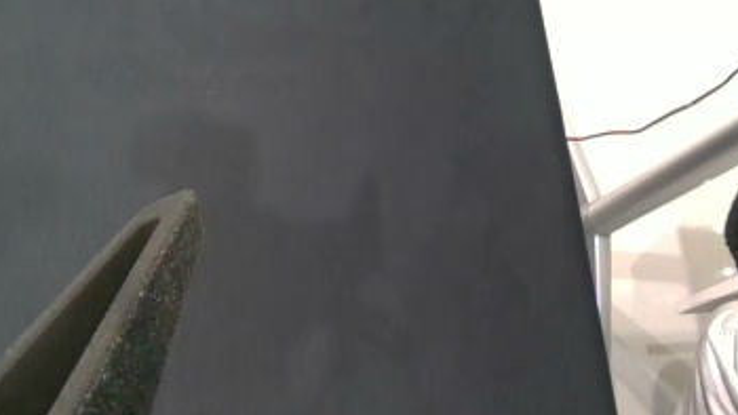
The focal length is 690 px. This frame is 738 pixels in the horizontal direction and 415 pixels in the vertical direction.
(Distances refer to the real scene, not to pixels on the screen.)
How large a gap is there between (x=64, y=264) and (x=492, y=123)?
10.36 inches

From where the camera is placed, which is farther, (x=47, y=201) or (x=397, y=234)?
(x=397, y=234)

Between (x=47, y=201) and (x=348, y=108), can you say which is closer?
(x=47, y=201)

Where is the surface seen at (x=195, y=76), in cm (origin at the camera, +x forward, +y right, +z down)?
(40.1, -9.9, -7.4)

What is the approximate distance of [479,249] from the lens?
40.8 cm

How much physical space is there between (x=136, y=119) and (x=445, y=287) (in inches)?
7.75

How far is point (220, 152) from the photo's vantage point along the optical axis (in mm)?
389

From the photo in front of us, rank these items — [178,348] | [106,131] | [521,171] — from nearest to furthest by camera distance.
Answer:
[178,348], [106,131], [521,171]

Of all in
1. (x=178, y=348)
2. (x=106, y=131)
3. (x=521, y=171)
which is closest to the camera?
(x=178, y=348)

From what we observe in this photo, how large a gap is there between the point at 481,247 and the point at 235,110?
6.50 inches

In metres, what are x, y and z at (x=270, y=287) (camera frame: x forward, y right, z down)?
(0.370, -0.052, 0.044)

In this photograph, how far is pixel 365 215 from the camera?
0.40 meters

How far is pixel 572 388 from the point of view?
15.41 inches

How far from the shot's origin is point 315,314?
0.37 m

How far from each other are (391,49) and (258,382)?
0.22 m

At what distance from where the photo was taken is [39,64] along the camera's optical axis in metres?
0.38

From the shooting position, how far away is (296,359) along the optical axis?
0.36m

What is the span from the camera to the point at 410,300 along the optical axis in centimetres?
38.7

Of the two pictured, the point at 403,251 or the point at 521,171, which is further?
the point at 521,171

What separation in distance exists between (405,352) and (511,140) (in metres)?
0.16

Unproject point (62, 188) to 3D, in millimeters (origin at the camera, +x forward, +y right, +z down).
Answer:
(361, -158, -9)

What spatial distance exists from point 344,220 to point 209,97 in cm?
10.4

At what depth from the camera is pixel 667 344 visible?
1.25 m
